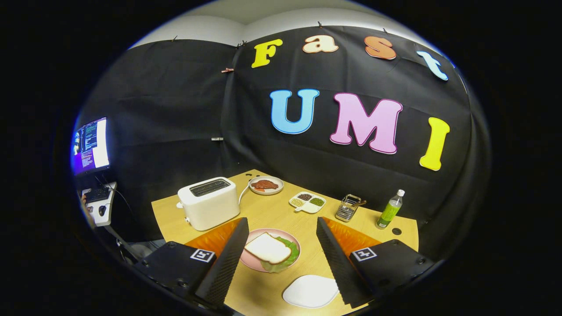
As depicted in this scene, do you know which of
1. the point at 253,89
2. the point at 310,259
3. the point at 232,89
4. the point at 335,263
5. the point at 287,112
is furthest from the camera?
the point at 232,89

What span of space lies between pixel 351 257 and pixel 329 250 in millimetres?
36

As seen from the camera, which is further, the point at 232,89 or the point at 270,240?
the point at 232,89

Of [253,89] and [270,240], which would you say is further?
[253,89]

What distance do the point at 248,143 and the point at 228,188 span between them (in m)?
0.666

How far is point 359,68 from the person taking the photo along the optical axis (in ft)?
1.629

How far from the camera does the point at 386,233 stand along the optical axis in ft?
1.349

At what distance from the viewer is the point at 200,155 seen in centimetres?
97.5

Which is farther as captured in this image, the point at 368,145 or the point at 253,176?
the point at 253,176

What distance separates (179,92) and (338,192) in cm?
130.3

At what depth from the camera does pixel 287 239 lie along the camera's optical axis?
40.3 cm

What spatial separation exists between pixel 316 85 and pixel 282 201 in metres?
0.716

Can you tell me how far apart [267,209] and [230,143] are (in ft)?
2.434

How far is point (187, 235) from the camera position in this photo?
1.203 feet

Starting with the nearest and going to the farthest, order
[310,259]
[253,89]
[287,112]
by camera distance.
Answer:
[310,259] → [287,112] → [253,89]

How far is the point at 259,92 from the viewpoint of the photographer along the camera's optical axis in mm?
875

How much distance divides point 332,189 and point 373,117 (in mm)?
497

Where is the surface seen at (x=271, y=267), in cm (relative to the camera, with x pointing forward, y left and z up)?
(29.3, 3.7, -32.7)

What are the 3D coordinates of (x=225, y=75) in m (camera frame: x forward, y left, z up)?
(0.933, 0.515, 0.874)

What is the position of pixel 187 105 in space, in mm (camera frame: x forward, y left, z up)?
(781, 704, 478)

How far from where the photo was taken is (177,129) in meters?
0.772

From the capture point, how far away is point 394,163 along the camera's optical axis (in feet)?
1.806

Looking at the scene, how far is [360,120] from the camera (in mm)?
596
